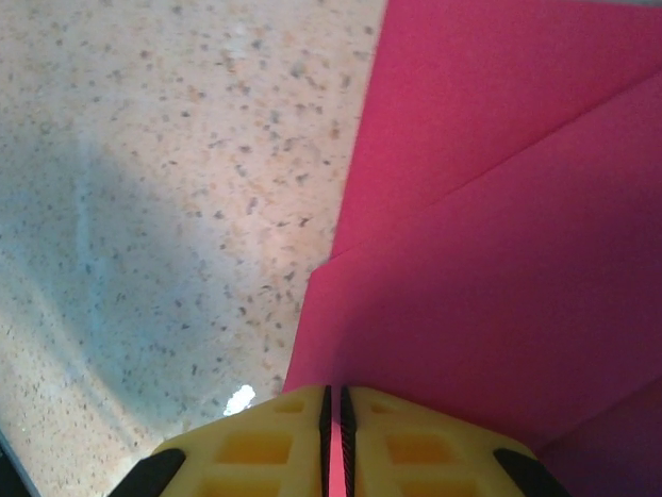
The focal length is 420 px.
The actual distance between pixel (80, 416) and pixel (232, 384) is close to 131 mm.
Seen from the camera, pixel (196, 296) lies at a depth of 126 mm.
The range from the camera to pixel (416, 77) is 70 mm.
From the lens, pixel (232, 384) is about 122 mm away.
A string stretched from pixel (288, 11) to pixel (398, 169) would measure 44 mm.
